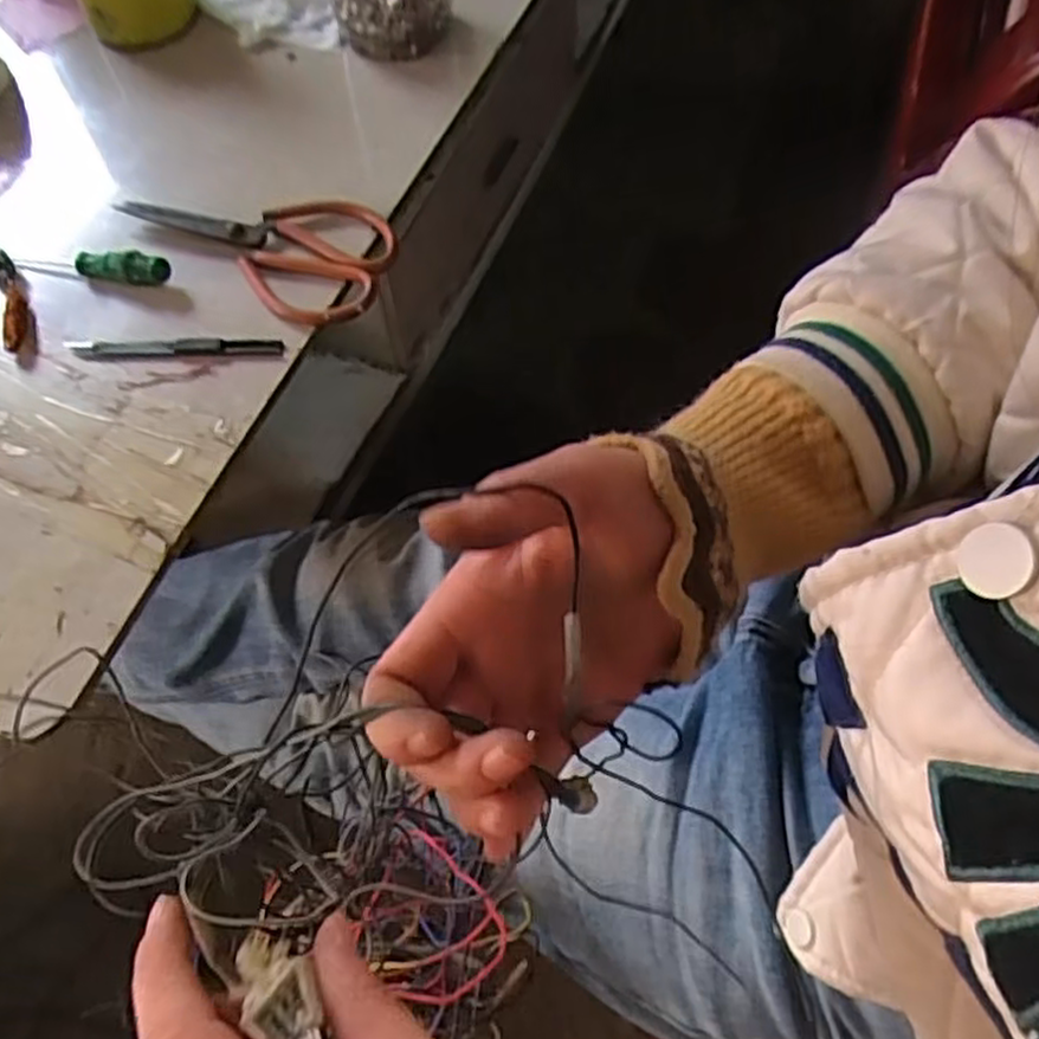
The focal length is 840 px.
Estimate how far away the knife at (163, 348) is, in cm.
53.8
